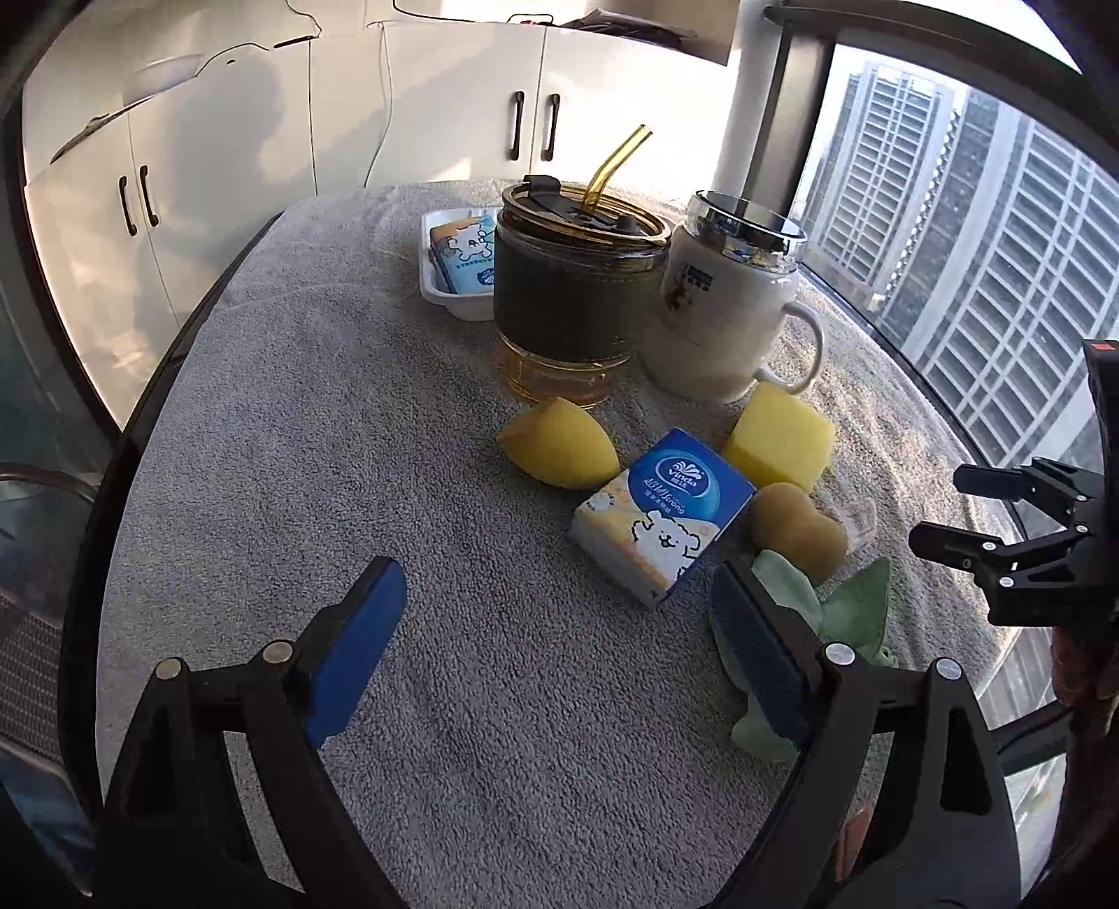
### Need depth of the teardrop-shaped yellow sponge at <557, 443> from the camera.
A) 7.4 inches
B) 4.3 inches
A

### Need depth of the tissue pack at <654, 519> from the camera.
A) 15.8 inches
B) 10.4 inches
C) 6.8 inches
C

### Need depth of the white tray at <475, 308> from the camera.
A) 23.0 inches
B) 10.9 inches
B

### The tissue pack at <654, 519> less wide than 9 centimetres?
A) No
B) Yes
B

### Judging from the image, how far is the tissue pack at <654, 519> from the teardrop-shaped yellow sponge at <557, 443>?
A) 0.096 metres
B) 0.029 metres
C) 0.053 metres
C

